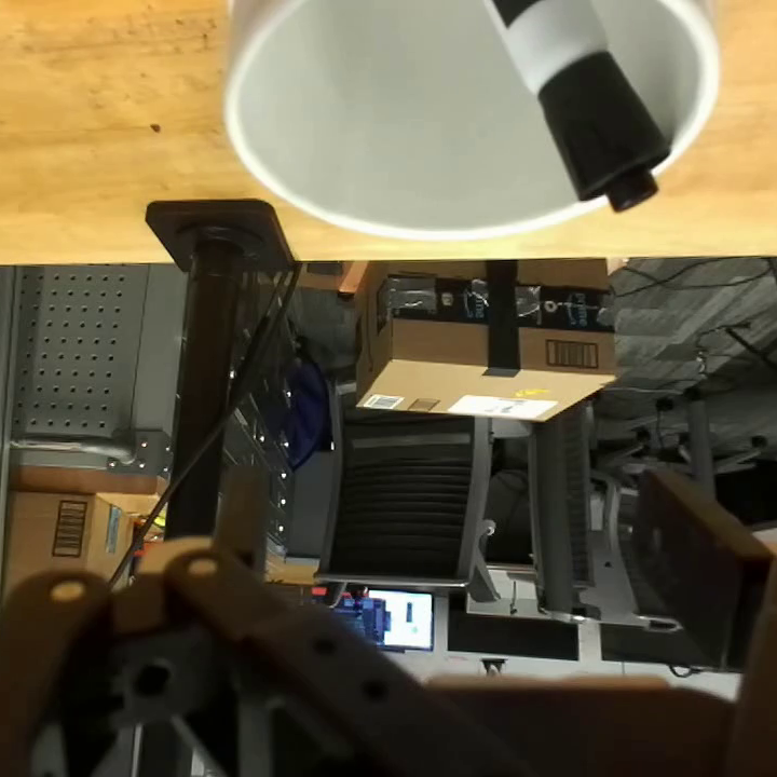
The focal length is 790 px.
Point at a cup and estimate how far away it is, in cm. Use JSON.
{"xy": [411, 118], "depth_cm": 18.7}
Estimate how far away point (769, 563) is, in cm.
12.2
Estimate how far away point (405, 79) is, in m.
0.188
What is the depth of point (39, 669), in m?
0.095
